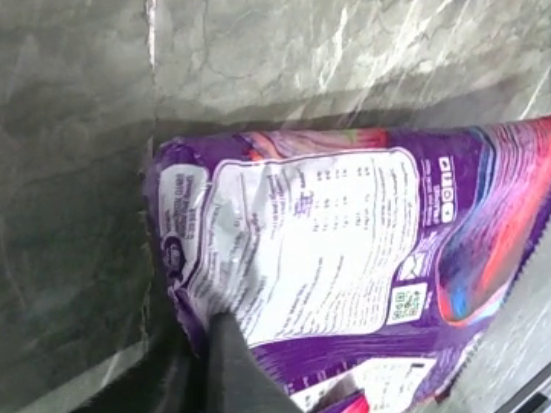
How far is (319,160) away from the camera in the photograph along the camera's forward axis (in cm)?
13.7

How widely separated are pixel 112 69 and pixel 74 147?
0.02 m

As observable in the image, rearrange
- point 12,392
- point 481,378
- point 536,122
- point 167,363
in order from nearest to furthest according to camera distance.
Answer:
point 167,363
point 12,392
point 536,122
point 481,378

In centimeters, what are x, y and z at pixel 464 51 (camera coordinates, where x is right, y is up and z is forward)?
(5.8, 4.7, 19.1)

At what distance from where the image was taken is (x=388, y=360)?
0.592 ft

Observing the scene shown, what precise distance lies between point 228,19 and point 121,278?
60 millimetres

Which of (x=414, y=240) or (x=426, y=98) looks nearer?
(x=414, y=240)

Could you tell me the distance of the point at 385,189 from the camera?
150 mm

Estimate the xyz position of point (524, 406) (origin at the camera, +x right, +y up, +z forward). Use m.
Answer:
(0.235, -0.189, 0.567)

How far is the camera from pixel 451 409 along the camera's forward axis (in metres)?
0.39

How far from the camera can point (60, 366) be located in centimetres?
13.1

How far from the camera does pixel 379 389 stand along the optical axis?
0.18 metres

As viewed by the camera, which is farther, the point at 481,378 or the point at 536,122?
the point at 481,378

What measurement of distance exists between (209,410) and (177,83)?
65mm

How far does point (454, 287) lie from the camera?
182 mm

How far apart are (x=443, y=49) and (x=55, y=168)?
0.12 meters

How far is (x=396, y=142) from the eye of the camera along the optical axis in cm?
15.4

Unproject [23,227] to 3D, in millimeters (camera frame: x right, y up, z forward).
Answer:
(-47, -4, 109)

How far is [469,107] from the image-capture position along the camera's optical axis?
21.1 centimetres

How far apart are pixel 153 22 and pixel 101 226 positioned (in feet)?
0.14

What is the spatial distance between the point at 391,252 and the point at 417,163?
0.92 inches

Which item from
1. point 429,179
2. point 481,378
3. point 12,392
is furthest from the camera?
point 481,378

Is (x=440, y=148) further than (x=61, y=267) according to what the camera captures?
Yes
